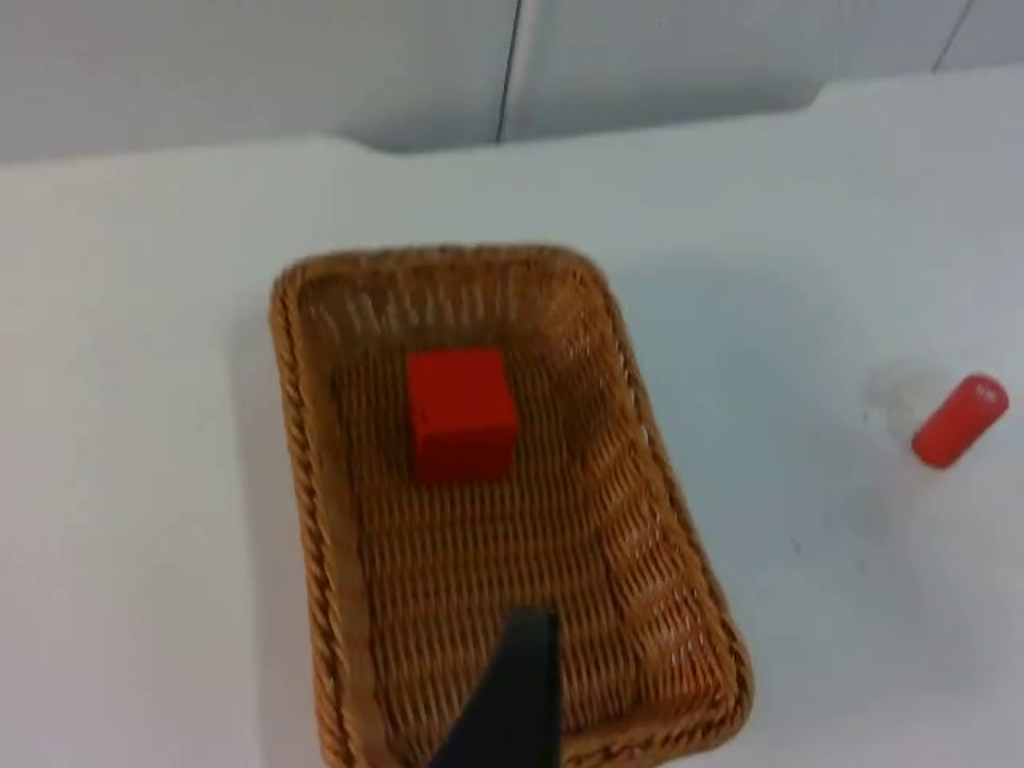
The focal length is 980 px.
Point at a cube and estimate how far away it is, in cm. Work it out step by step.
Location: (463, 415)
Endpoints: (458, 347), (468, 481)
Size in pixels = √((468 - 458)² + (481 - 347)²) = 134 px
Real size ≈ 7.2 cm
Distance from the camera = focal length · real size / size in pixels = 980 · 7.2 / 134 = 52.7 cm
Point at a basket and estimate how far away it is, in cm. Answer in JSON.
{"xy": [304, 466], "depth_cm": 46.7}
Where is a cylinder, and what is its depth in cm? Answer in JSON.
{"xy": [960, 421], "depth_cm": 57.6}
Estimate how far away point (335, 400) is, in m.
0.55
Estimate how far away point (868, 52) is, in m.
0.82
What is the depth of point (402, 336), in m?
0.58
